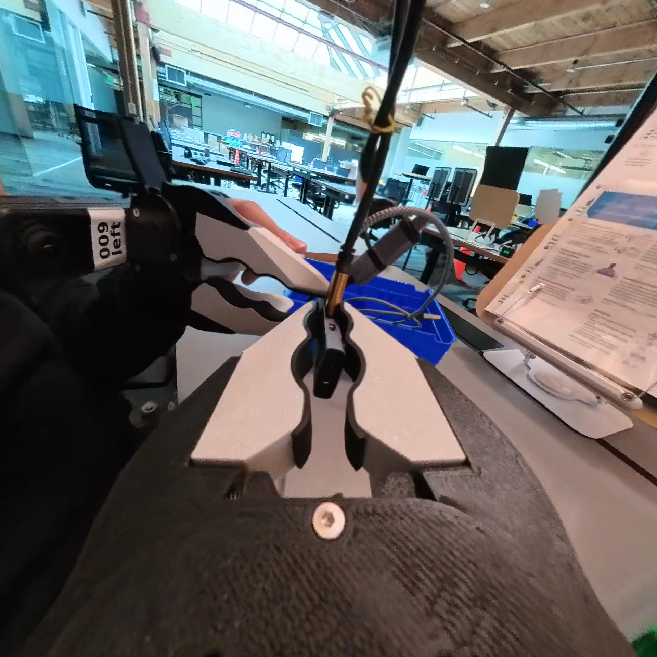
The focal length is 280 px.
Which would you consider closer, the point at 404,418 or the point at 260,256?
the point at 404,418

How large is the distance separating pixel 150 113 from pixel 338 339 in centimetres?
676.8

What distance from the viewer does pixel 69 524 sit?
23.2 centimetres

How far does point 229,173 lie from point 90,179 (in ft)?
4.26

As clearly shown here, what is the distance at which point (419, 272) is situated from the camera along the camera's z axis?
3.75 meters

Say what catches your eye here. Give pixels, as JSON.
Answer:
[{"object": "blue bin", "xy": [391, 320]}]

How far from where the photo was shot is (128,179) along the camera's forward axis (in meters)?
2.70

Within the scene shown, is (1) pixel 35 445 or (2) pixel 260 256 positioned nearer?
(2) pixel 260 256

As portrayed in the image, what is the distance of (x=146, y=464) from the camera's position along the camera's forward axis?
6.2 cm

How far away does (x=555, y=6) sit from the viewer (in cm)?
355.4

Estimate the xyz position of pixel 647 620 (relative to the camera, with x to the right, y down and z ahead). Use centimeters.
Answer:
(28.6, 26.2, 24.7)

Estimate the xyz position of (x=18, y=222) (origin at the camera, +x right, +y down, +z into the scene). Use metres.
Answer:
(-0.142, -0.049, 0.126)

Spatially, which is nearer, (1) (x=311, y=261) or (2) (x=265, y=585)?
(2) (x=265, y=585)

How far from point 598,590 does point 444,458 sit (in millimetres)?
370

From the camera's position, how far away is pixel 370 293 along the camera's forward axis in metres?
0.60

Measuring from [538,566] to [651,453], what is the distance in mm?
645

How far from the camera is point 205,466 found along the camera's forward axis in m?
0.06

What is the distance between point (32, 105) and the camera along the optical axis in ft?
12.87
